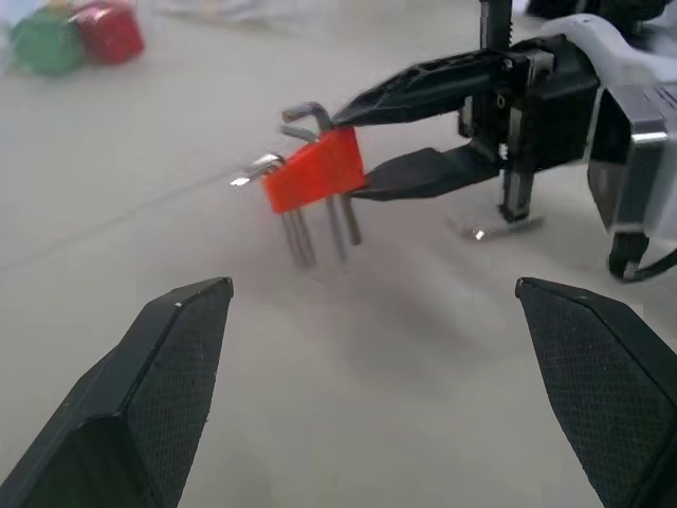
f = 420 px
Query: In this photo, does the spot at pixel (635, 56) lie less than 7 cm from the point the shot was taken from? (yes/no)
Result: no
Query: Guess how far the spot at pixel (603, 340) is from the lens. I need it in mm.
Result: Around 71 mm.
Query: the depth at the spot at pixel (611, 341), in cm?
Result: The camera is 6.9 cm from the spot at pixel (611, 341).
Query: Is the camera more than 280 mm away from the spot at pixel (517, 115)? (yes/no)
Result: no
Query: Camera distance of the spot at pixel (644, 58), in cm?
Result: Estimated at 15.6 cm.
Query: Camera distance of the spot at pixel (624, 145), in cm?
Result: That's 14.1 cm.
